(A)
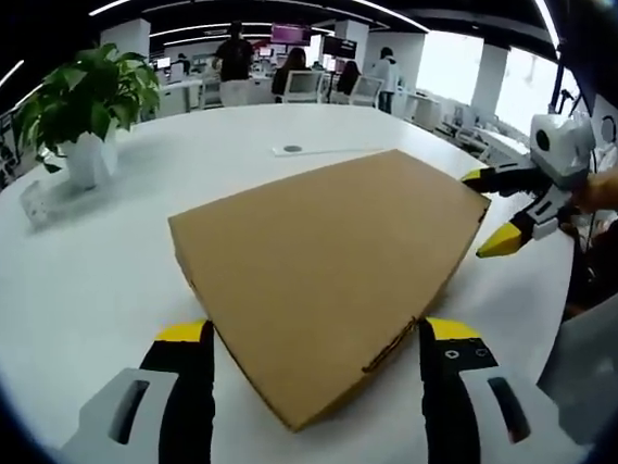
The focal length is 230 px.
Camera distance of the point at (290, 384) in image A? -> About 8 cm.
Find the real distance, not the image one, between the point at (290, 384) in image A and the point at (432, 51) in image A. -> About 623 cm.
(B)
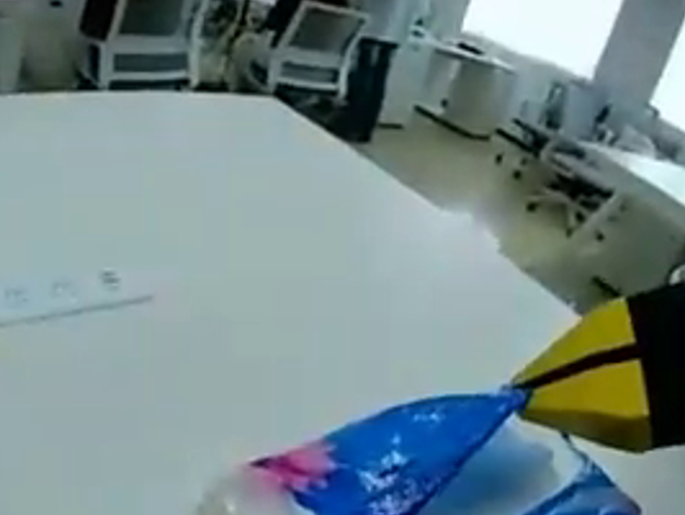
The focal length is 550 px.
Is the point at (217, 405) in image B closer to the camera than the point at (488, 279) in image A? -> No.
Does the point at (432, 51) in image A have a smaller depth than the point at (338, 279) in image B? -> No.
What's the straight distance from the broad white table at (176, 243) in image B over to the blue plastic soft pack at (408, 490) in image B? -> About 43 cm.
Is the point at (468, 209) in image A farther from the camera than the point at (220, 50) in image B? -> No.
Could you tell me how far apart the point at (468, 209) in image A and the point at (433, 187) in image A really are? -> About 4 cm.
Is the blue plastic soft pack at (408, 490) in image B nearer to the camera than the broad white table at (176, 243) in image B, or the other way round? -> The blue plastic soft pack.
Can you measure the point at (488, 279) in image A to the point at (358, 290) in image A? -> About 25 cm.
